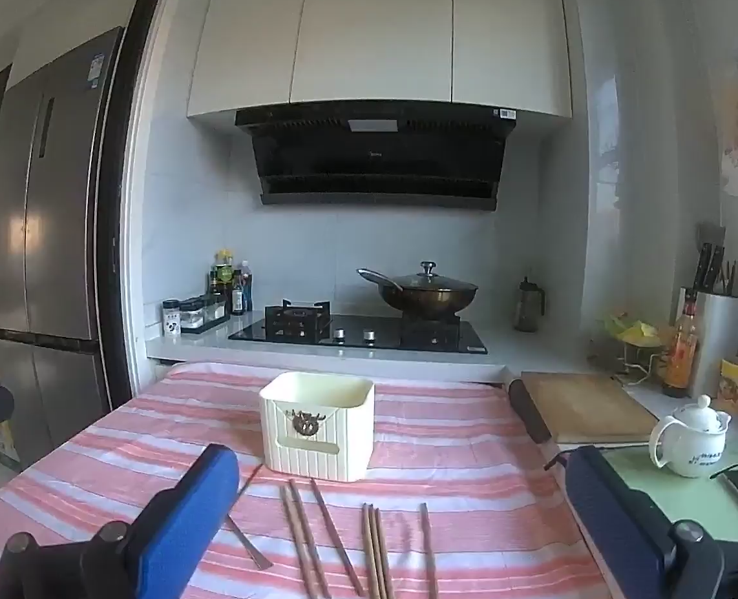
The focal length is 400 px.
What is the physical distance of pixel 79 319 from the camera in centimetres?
103.6

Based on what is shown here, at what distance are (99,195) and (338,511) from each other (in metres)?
1.091

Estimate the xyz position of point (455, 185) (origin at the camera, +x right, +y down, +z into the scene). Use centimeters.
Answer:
(30.6, -41.3, 136.4)

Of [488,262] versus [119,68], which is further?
[488,262]

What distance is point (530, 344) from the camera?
1.178 m

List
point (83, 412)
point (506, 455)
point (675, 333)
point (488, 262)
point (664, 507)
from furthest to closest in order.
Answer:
point (488, 262) > point (83, 412) > point (675, 333) > point (506, 455) > point (664, 507)

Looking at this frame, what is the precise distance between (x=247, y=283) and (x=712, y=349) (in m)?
1.570

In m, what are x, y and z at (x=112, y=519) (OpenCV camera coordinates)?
(-0.358, 0.286, 0.394)

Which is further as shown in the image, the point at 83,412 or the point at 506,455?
the point at 83,412

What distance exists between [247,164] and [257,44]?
545 millimetres

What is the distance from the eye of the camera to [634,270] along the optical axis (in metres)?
0.954

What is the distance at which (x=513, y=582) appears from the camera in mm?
332

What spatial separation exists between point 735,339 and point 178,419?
1.253m

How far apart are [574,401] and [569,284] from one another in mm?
538

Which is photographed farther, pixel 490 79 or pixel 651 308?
pixel 490 79

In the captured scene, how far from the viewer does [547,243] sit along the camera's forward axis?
131.4cm

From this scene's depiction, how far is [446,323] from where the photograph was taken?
1215mm

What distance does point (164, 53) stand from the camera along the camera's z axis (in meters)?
0.959

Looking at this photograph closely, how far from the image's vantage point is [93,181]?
97.0 cm

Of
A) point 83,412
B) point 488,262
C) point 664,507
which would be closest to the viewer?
point 664,507

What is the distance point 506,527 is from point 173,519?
48.3 cm

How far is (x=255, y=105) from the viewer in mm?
1147

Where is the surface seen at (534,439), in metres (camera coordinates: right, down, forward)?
(0.285, 0.241, 0.613)
